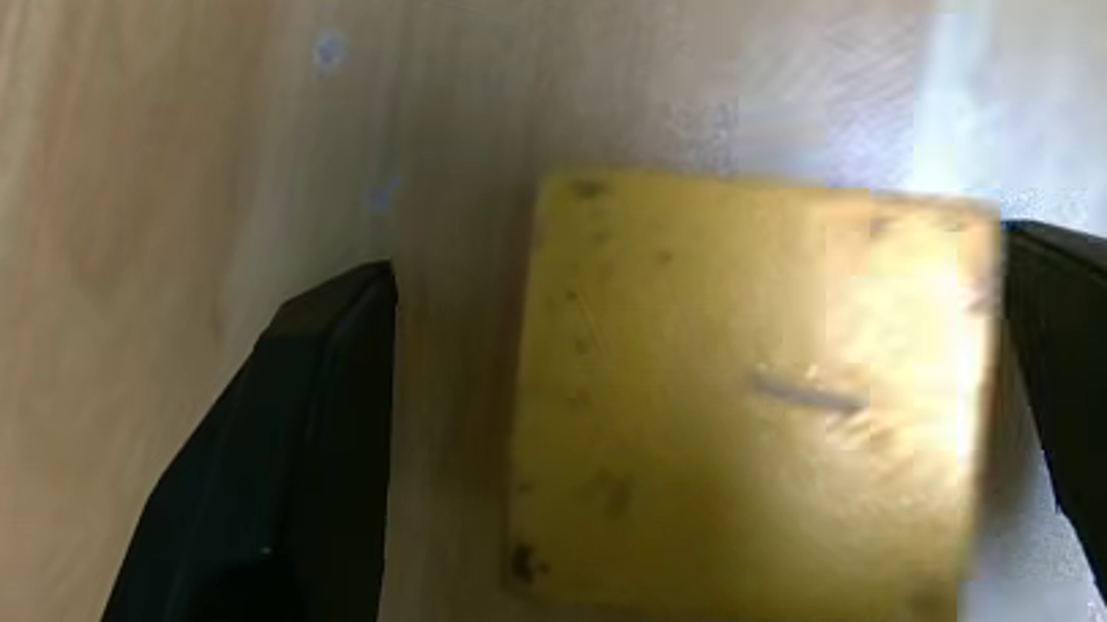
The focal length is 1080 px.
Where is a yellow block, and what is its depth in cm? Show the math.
Pixel: (753, 405)
Edge pixels: (517, 379), (987, 427)
Size in the image = sqrt((987 - 517)^2 + (427 - 379)^2) = 472 px
Actual size: about 4.6 cm
Depth = focal length * actual size / size in the image = 1080 * 4.6 / 472 = 10.5 cm
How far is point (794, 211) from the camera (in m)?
0.106
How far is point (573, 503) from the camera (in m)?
0.107
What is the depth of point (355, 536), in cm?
10.1
